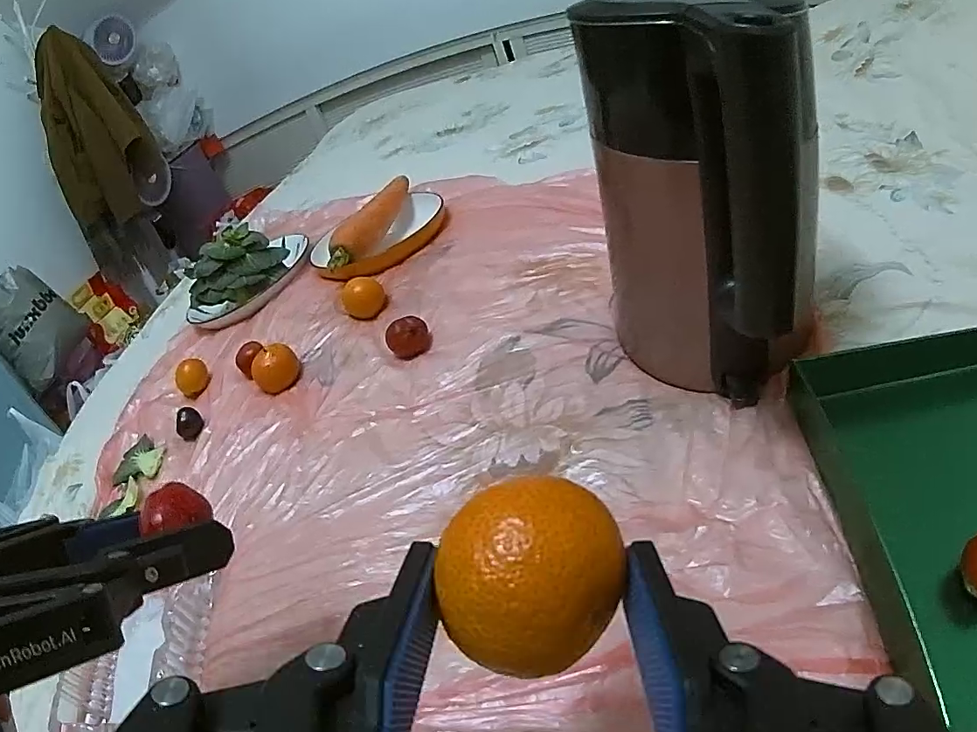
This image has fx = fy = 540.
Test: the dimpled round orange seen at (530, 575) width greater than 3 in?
No

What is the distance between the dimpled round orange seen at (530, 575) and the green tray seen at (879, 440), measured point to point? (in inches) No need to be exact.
10 in

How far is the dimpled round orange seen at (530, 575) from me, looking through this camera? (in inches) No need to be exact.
4 in

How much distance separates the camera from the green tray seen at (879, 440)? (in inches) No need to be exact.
10 in

